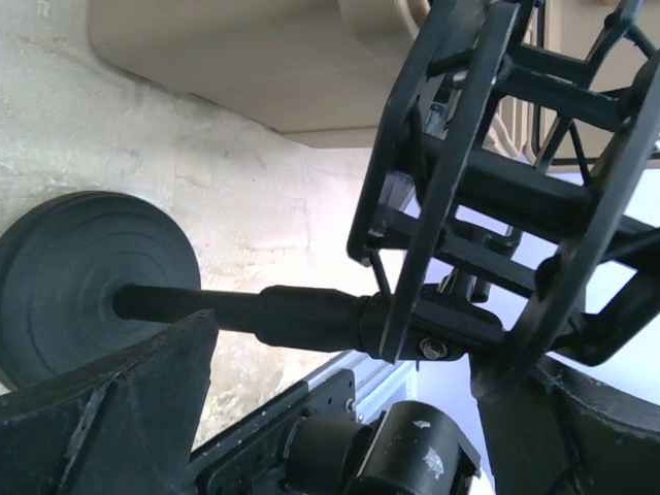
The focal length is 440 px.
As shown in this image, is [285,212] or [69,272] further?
[285,212]

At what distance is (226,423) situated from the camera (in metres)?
0.322

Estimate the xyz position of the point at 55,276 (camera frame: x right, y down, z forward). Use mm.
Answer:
(-121, 13, 204)

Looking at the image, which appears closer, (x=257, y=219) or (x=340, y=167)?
(x=257, y=219)

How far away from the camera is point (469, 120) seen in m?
0.076

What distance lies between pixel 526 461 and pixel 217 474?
26.2cm

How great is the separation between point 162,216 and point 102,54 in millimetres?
84

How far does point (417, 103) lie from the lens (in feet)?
0.284

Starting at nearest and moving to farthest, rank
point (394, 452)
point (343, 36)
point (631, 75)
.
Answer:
1. point (343, 36)
2. point (394, 452)
3. point (631, 75)

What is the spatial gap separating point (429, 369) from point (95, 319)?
519 mm

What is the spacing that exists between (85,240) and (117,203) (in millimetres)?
26

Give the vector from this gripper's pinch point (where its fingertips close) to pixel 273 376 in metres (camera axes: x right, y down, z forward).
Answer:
(-0.049, 0.081, 0.218)

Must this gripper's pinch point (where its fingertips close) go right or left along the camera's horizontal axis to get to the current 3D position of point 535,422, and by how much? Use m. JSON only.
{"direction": "right", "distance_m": 0.037}

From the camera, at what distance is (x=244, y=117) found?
317 millimetres

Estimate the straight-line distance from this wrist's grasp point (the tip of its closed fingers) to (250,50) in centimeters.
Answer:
12.2

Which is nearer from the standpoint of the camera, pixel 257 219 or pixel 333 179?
pixel 257 219

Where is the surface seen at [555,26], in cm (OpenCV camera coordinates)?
(17.8, -17.5, 33.5)

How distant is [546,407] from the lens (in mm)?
81

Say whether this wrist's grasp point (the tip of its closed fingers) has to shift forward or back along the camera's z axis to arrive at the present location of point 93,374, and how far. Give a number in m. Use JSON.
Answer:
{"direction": "back", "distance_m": 0.053}

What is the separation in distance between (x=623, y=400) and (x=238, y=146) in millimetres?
289

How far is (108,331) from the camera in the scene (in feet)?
0.732

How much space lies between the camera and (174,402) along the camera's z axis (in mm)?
117

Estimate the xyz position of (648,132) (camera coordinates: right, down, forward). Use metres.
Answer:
(0.051, -0.019, 0.067)

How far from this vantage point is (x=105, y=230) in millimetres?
223

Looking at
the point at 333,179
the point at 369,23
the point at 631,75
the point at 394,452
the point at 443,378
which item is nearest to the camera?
the point at 369,23

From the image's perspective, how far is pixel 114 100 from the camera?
24.1 cm

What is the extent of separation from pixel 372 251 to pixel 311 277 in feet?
1.007
